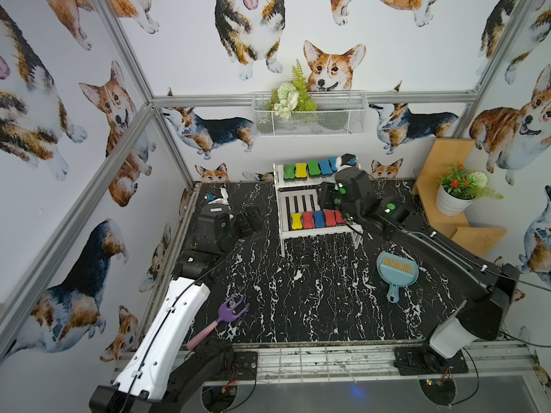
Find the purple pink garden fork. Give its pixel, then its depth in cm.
(227, 313), 85.2 cm
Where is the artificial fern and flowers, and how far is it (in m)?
(289, 98), 0.805 m
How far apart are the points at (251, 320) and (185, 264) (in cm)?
43.3
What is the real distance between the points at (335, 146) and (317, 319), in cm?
70.5
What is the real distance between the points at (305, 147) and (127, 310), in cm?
87.5
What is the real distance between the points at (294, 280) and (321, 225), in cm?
22.2
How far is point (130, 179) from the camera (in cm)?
83.6
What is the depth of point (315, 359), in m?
0.77
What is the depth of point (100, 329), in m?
0.69
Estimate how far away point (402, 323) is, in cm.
83.3
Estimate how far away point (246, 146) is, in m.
1.12
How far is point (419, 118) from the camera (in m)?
1.04
